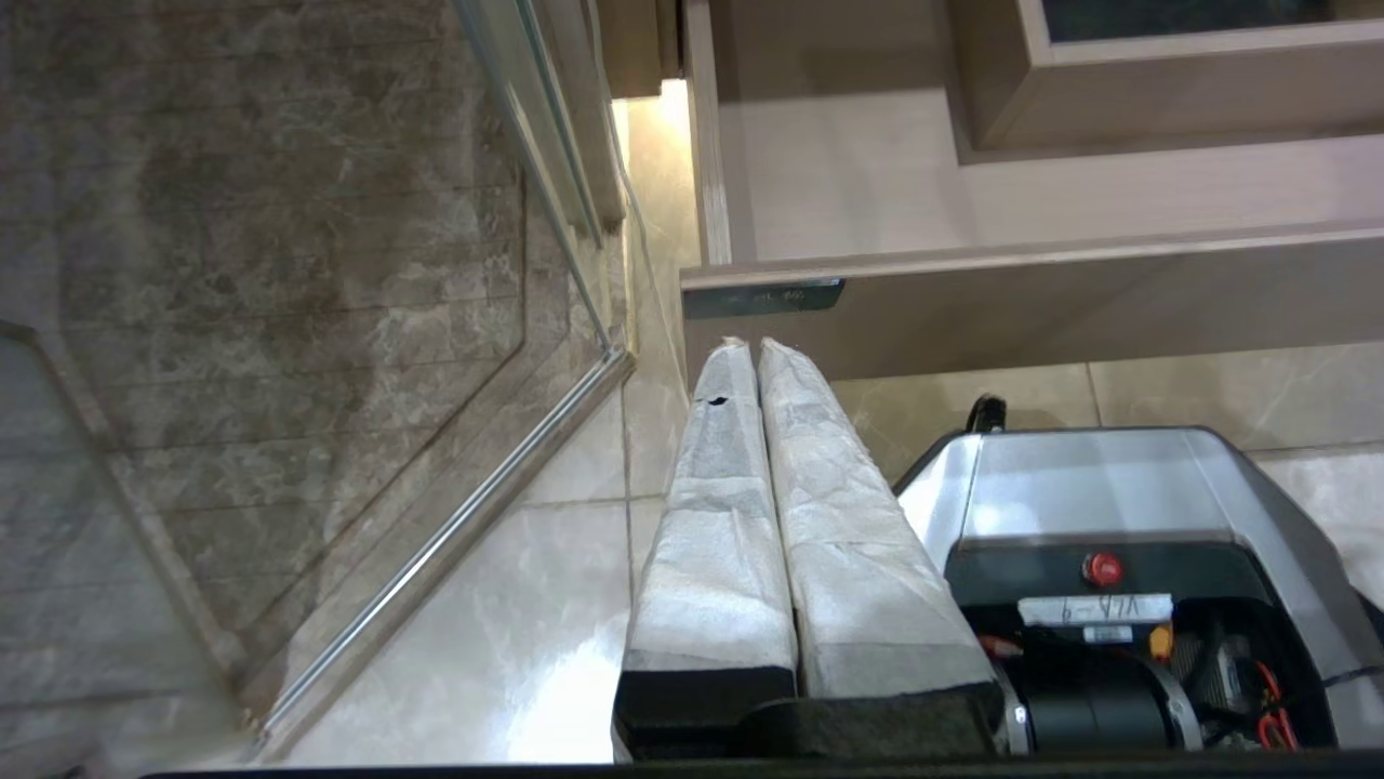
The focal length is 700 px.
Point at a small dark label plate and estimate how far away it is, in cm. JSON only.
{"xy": [762, 298], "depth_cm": 39.6}
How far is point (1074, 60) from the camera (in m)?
0.51
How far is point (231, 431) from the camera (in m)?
0.76
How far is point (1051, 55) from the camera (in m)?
0.51
